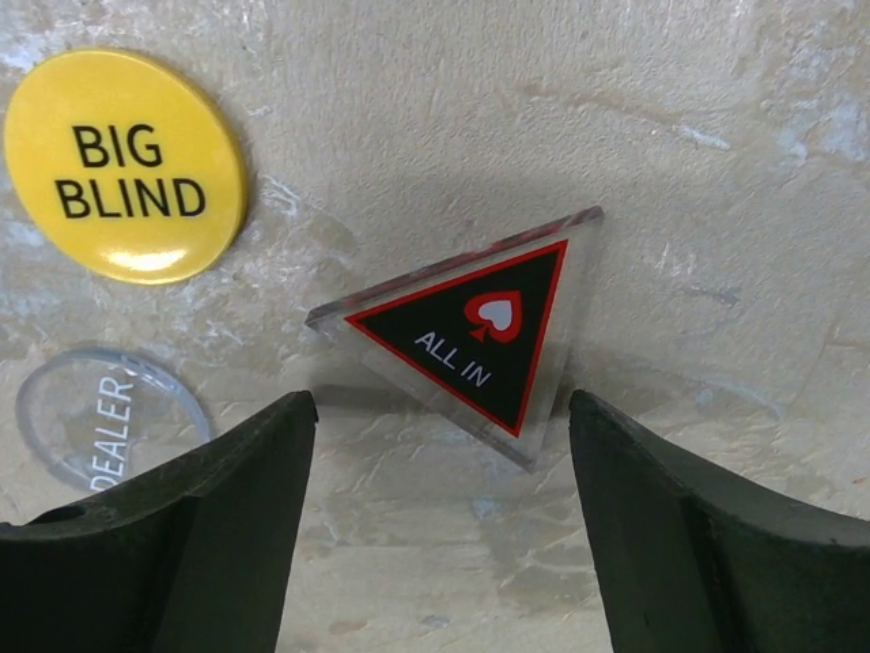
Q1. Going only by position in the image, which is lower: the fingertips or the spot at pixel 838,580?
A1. The spot at pixel 838,580.

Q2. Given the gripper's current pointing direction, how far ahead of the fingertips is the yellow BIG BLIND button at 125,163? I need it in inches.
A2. ~1.1 in.

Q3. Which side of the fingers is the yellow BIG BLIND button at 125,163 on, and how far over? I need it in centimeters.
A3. Left by 6.6 cm.

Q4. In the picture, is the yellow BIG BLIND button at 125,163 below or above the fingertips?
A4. Above.

